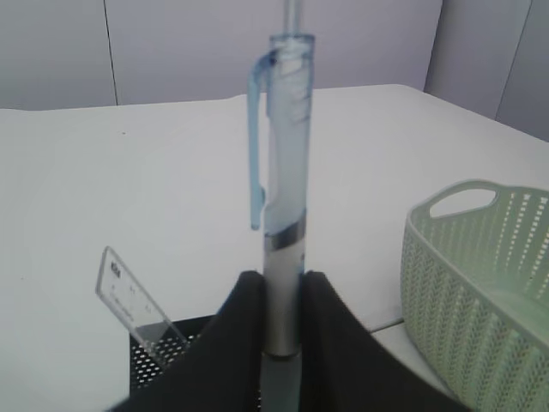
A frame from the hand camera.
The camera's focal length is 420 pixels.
camera to the translucent blue pen distance pls
Report lengths in centimetres. Answer in JSON.
Answer: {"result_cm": 9.9}
